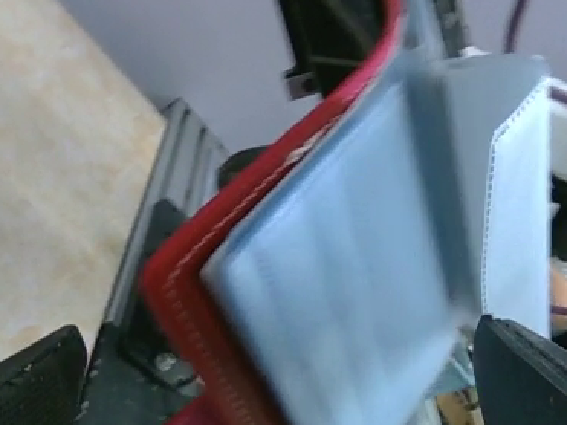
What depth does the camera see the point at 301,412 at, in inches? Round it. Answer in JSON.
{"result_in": 6}
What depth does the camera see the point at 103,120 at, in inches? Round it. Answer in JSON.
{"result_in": 24}
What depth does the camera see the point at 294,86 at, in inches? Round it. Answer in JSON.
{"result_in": 12}
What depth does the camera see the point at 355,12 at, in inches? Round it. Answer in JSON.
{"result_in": 9}
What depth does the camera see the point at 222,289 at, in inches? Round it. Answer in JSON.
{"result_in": 5}
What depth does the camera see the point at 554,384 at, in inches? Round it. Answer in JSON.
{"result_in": 4}
